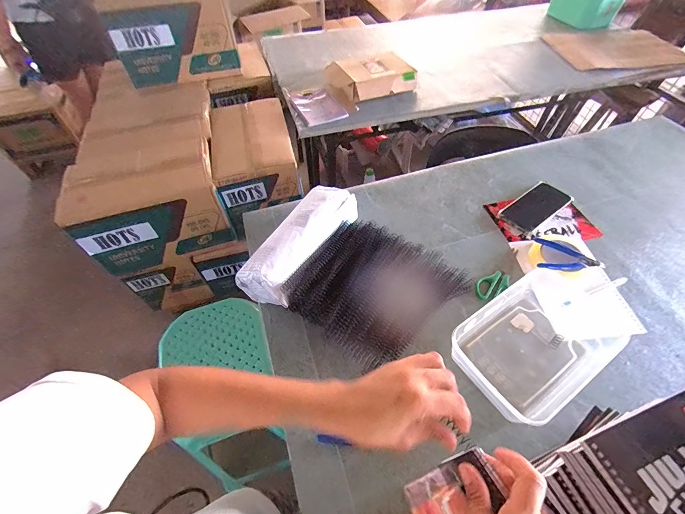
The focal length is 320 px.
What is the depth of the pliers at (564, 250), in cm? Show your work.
Edge pixels: (532, 239), (601, 264)
Real span across the view: about 13.9 cm
Span in pixels = sqrt((601 - 532)^2 + (264 - 239)^2) = 73 px
Depth = focal length * real span / span in pixels = 320 * 13.9 / 73 = 60.9 cm
